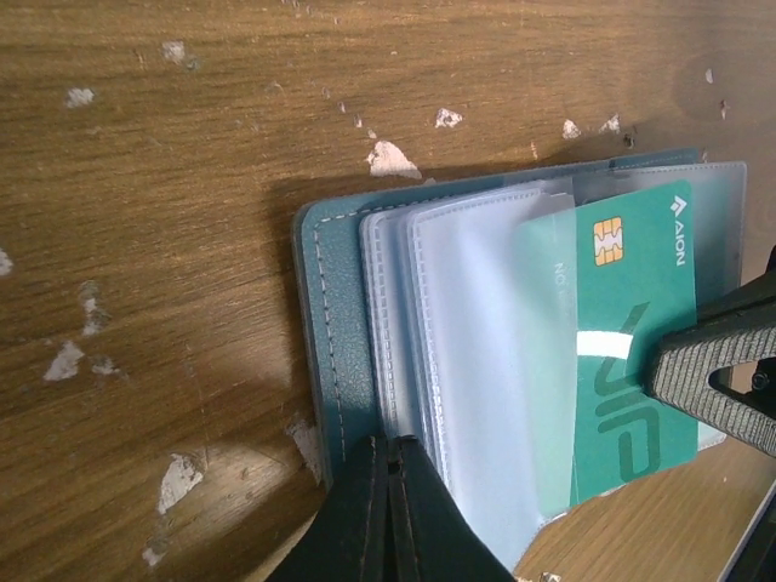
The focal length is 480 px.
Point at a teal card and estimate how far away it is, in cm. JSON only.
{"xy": [634, 237], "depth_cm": 11.8}
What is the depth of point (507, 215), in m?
0.100
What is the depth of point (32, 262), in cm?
6.2
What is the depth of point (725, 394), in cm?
12.6
